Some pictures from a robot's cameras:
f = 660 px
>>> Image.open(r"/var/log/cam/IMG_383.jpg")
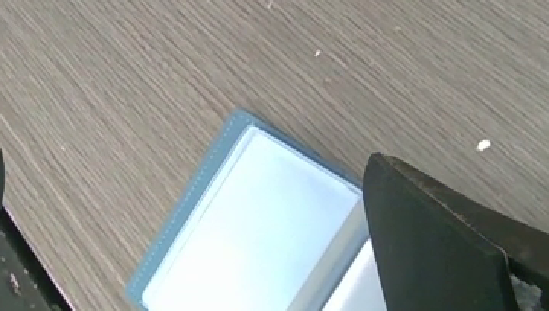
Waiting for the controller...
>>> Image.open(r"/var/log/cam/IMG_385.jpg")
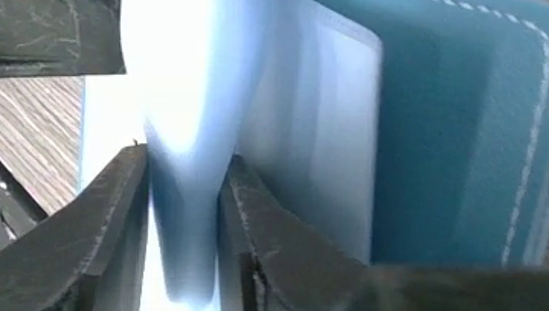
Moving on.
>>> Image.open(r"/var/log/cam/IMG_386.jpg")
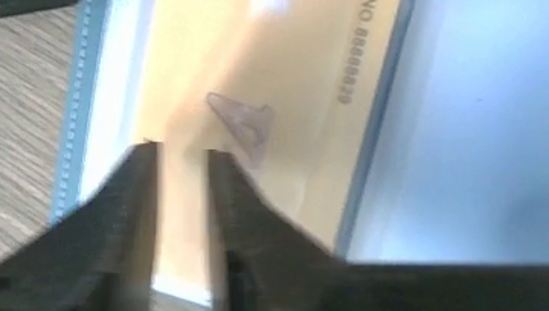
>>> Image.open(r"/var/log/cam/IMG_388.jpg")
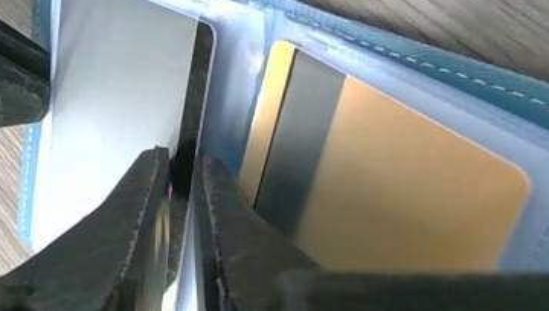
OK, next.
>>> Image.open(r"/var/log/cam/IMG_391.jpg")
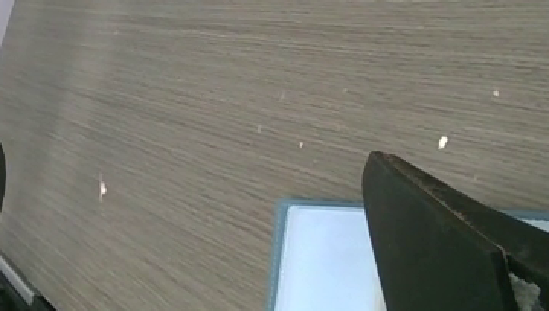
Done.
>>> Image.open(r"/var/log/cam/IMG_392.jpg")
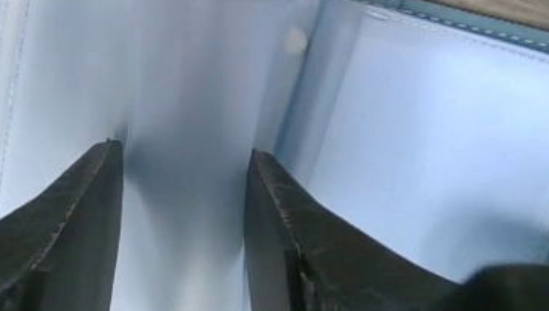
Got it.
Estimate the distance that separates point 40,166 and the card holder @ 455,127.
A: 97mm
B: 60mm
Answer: A: 97mm
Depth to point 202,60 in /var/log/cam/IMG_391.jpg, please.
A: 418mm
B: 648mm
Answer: A: 418mm
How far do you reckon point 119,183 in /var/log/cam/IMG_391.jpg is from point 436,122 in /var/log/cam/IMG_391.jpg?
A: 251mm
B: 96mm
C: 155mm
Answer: A: 251mm
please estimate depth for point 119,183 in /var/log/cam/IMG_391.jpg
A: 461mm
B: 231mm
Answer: A: 461mm
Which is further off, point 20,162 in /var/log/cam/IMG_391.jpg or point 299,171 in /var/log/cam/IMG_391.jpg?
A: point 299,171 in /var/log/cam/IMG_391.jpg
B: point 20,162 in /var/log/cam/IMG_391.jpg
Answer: B: point 20,162 in /var/log/cam/IMG_391.jpg
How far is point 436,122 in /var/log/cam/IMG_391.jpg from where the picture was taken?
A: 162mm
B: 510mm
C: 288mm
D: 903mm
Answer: C: 288mm
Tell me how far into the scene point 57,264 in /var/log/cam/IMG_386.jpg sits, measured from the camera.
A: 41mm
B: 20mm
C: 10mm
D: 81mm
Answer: D: 81mm
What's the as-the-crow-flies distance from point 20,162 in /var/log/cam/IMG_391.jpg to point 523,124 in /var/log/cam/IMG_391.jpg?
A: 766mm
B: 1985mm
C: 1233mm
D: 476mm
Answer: D: 476mm
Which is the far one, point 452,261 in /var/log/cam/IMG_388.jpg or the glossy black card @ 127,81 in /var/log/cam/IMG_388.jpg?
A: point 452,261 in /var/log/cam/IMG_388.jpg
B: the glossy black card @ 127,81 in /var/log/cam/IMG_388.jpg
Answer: B: the glossy black card @ 127,81 in /var/log/cam/IMG_388.jpg
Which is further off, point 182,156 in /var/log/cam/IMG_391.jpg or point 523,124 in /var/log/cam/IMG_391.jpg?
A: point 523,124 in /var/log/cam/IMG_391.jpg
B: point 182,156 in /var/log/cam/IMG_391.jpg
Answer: B: point 182,156 in /var/log/cam/IMG_391.jpg
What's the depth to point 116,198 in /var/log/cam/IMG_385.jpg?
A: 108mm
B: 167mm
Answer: A: 108mm
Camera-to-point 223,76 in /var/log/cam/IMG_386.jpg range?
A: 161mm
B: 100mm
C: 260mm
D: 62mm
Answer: A: 161mm
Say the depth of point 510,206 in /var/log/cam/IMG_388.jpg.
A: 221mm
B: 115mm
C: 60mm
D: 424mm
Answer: B: 115mm
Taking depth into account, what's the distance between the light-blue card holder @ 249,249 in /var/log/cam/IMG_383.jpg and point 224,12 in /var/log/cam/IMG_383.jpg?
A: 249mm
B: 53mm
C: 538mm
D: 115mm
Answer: D: 115mm
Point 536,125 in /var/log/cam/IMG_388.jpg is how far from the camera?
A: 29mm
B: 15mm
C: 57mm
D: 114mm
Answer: D: 114mm
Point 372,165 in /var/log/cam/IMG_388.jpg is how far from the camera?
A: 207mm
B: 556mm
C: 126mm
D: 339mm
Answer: C: 126mm
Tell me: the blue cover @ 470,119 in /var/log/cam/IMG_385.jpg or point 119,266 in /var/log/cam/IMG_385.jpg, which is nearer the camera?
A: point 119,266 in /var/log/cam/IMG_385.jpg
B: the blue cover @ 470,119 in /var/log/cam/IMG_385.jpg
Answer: A: point 119,266 in /var/log/cam/IMG_385.jpg
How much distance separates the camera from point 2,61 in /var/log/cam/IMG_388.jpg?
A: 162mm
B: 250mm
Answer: A: 162mm
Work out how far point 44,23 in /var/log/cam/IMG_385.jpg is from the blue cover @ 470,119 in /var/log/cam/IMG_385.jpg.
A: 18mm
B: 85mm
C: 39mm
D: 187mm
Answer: B: 85mm
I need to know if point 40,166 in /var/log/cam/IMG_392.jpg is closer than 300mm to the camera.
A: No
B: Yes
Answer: B: Yes
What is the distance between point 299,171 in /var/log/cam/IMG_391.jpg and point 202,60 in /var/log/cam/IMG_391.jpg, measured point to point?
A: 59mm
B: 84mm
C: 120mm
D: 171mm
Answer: C: 120mm
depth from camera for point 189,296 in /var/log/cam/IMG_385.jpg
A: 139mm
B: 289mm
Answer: A: 139mm
